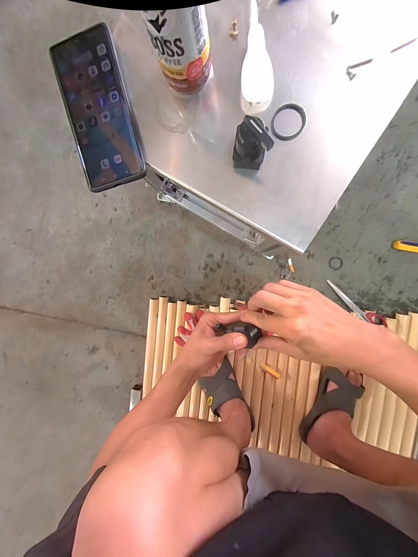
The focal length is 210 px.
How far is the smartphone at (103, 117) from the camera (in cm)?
23.8
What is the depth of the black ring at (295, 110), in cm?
21.5
